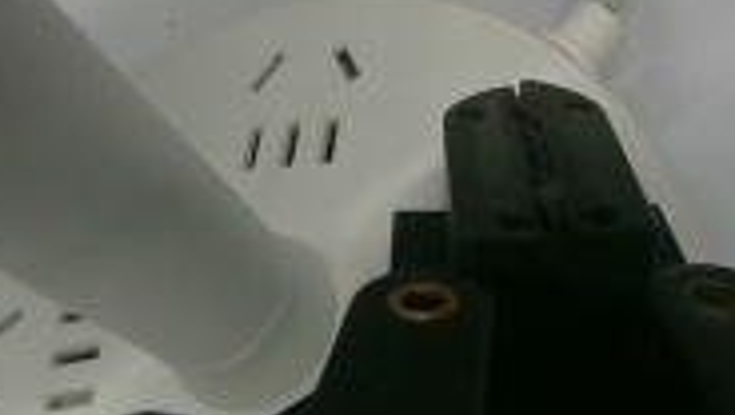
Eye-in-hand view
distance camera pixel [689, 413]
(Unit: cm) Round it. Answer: 6 centimetres
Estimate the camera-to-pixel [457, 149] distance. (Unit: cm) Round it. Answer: 9 centimetres
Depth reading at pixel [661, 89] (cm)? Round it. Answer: 15 centimetres
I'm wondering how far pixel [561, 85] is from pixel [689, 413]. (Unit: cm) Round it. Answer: 5 centimetres
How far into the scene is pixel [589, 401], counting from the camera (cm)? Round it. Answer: 8 centimetres
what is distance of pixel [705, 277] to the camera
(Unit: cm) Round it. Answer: 7 centimetres
